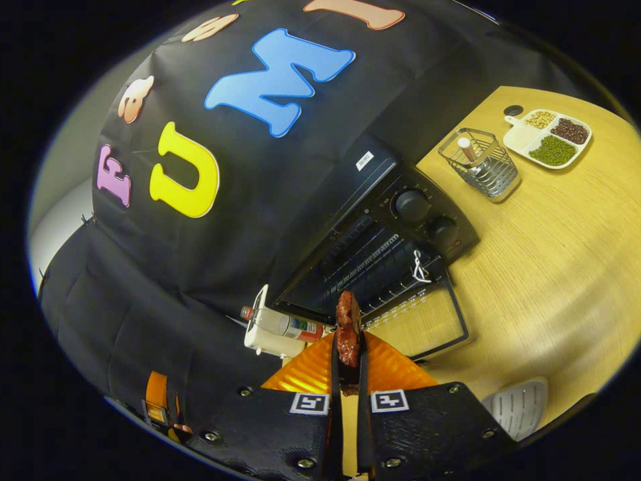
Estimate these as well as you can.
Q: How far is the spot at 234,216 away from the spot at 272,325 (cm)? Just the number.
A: 43.3
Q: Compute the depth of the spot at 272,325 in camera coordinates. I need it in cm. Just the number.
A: 43.0
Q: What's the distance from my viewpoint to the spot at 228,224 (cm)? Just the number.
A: 70.3
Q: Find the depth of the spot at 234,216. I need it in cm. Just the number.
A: 68.3
